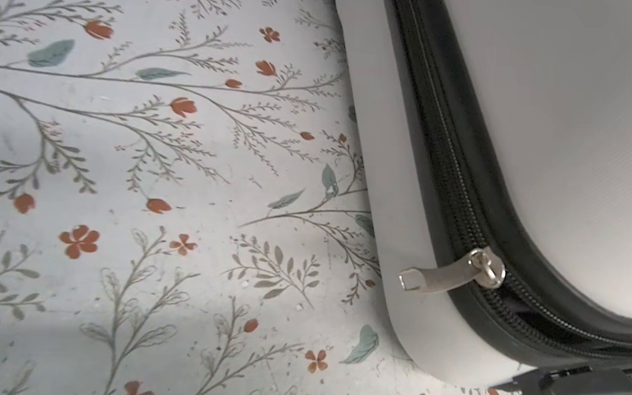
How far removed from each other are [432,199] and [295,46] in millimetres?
230

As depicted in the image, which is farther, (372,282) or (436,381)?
(372,282)

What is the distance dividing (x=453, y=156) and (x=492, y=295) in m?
0.056

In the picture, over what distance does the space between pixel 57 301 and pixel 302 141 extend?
0.547 feet

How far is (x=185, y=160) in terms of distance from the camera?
0.274 m

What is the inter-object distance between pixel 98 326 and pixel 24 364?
28 mm

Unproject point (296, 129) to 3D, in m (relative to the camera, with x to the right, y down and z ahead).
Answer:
(-0.011, -0.045, 0.314)

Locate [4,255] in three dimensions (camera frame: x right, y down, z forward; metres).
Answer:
(-0.138, 0.027, 0.219)

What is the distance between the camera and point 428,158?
184 mm

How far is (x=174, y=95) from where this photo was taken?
0.301 meters

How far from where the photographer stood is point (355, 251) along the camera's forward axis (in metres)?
0.267

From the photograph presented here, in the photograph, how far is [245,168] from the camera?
0.283 metres

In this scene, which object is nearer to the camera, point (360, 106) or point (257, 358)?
point (257, 358)

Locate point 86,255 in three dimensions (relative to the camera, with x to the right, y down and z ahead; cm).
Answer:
(-10.9, 2.8, 22.7)

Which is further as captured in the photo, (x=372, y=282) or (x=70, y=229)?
(x=372, y=282)

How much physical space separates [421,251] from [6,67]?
0.833ft

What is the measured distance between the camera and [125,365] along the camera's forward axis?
0.202 meters

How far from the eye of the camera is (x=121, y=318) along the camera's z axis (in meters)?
0.213

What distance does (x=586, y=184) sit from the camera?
0.116 metres

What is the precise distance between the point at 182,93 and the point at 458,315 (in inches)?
8.95

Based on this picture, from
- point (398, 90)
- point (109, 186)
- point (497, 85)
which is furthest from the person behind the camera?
point (109, 186)

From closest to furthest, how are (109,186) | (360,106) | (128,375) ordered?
(128,375)
(109,186)
(360,106)

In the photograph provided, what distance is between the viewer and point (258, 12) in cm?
37.8
